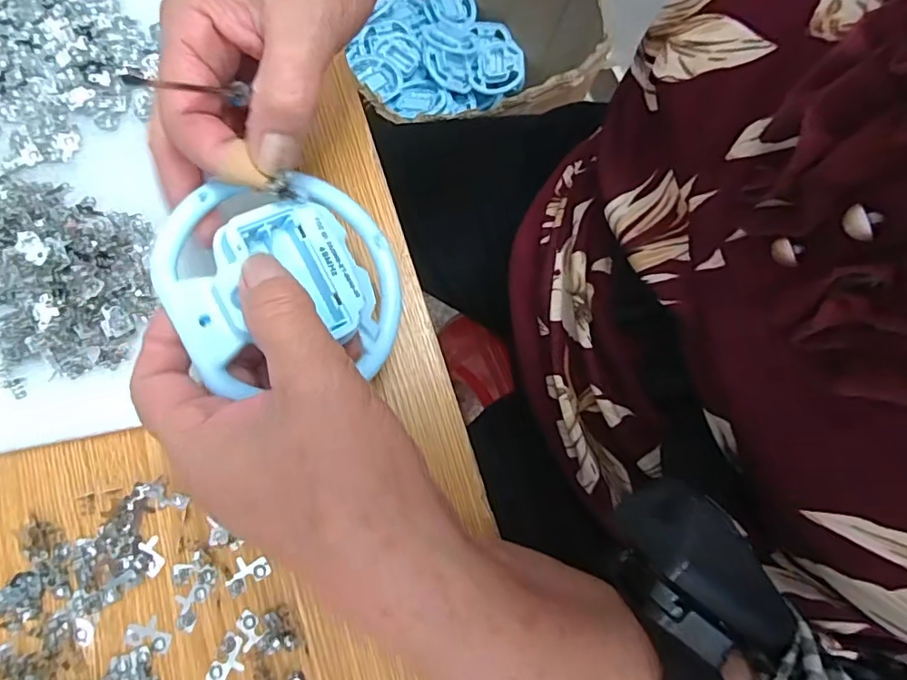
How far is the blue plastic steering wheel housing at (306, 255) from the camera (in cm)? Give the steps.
Edge pixels: (152, 287), (401, 287)
Real span: about 10.2 cm
Span in the image = 401 - 152 = 249 px
Focal length: about 540 px
Depth = focal length * real span / span in the image = 540 * 10.2 / 249 = 22.1 cm
